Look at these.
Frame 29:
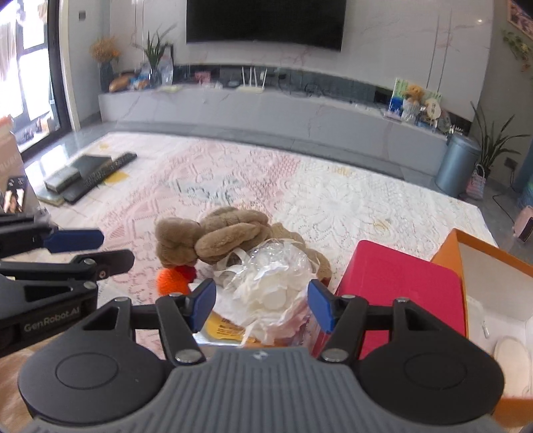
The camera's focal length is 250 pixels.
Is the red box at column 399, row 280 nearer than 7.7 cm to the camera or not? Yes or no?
No.

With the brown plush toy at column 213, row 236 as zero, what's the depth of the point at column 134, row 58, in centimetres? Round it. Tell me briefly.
The gap is 154 cm.

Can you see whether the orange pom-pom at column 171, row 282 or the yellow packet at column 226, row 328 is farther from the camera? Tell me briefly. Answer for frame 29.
That would be the orange pom-pom.

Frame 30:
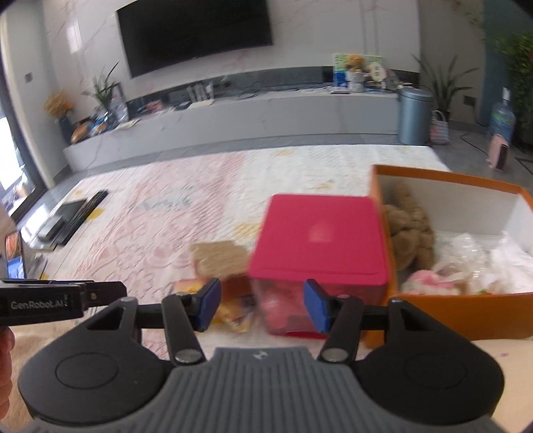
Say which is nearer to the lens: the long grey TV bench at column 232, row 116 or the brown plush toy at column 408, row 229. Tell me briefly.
The brown plush toy is in front.

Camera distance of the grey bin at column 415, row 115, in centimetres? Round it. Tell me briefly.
That's 130 cm.

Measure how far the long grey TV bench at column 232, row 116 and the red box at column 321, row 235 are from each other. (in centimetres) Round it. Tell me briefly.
Around 169 cm, point to point.

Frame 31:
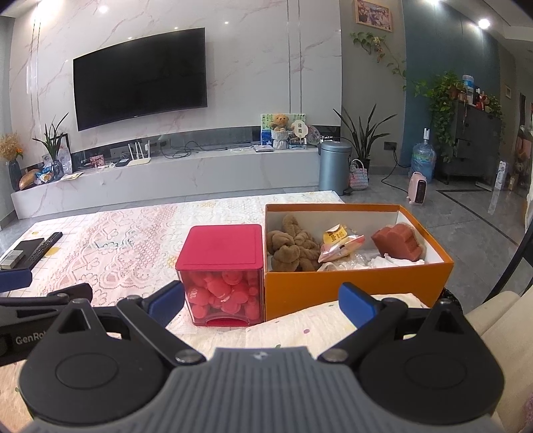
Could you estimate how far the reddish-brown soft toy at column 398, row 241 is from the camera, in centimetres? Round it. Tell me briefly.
I'd estimate 39 cm.

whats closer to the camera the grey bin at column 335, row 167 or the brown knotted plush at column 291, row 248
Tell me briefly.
The brown knotted plush is nearer the lens.

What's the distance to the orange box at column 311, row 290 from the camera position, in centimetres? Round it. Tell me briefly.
It's about 31 cm away.

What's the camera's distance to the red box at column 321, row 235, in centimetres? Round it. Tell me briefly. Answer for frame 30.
Its depth is about 22 cm.

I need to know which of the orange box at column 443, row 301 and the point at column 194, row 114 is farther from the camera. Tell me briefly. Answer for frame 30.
It's the point at column 194, row 114.

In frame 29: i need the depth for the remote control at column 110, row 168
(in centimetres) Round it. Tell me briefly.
About 51 cm.

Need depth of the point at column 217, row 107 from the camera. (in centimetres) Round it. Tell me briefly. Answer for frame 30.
Approximately 165 cm.

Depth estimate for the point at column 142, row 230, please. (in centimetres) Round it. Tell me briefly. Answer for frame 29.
It's 38 cm away.

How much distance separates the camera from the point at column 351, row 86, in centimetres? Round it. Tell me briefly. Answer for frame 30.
Approximately 155 cm.

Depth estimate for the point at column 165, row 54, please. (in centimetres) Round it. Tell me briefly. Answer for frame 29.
The depth is 170 cm.

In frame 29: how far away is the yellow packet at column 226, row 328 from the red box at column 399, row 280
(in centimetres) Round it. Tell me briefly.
I get 17 cm.

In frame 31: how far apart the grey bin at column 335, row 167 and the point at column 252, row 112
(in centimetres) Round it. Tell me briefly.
approx 83 cm

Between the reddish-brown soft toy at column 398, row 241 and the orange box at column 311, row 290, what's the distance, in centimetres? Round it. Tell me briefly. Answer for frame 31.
20 cm

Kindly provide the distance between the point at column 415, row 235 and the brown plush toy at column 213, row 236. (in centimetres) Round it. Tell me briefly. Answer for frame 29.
About 37 cm.

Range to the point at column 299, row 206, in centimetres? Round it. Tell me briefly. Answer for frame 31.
Roughly 48 cm.

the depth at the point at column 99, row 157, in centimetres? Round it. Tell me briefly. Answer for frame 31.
The depth is 188 cm.

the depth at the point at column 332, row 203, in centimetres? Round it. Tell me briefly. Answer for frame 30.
About 25 cm.

